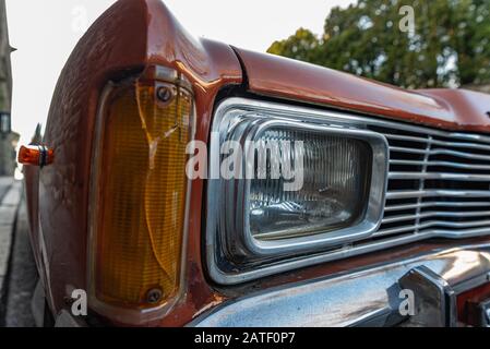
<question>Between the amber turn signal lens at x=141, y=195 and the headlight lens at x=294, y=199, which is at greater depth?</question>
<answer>headlight lens</answer>
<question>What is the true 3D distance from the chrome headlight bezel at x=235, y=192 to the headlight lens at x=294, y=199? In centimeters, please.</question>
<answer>9.4</answer>
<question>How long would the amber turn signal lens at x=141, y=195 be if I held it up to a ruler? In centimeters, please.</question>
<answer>19.3</answer>
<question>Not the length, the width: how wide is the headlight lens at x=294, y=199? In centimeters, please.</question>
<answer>20.7</answer>
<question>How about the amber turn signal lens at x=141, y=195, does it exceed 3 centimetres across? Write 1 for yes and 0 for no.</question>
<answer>1</answer>
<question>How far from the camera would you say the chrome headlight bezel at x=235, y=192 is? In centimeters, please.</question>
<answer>53.0</answer>
